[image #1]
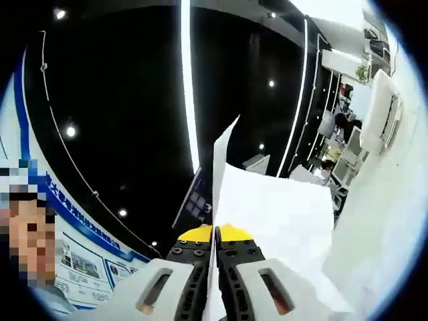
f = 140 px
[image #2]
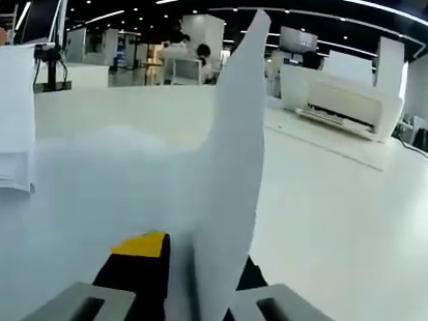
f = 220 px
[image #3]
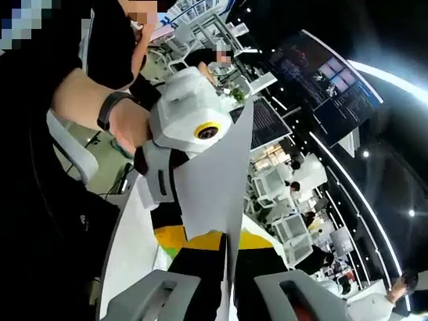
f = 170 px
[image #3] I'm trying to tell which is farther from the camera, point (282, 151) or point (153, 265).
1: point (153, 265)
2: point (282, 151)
2
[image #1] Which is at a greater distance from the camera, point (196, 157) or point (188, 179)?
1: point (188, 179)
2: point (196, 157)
1
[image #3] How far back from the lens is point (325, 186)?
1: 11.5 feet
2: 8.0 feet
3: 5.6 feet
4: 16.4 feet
4
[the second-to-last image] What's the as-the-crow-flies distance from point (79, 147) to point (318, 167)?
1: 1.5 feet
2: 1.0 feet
2
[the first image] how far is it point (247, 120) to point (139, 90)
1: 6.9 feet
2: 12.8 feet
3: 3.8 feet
1
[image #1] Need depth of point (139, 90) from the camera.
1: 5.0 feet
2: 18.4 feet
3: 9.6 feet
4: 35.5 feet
1
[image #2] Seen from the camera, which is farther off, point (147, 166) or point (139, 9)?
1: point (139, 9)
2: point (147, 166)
1
